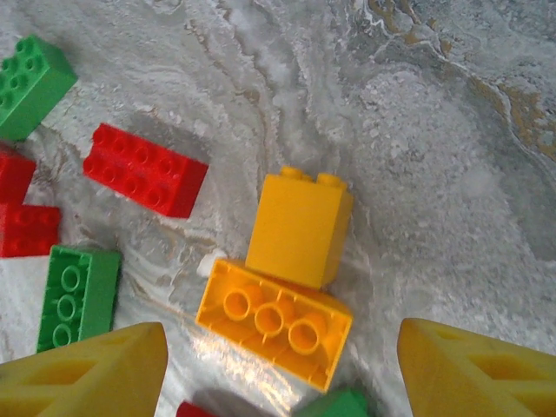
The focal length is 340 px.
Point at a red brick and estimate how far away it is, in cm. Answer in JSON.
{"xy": [146, 169], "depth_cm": 17.2}
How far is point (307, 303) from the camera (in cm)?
14.2
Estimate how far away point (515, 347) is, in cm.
7.1
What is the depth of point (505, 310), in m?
0.131
